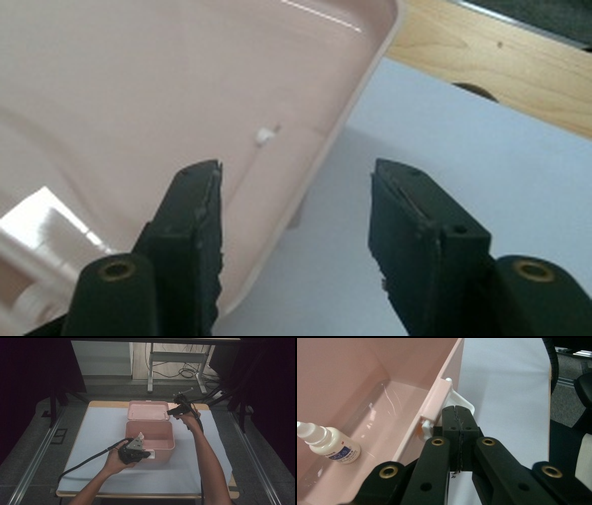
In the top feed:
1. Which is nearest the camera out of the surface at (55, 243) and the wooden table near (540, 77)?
the surface at (55, 243)
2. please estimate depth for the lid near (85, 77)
16.9 centimetres
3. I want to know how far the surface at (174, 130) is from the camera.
16.1 centimetres
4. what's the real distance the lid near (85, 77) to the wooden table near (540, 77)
28.2 centimetres
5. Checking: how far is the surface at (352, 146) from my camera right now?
26.0 centimetres
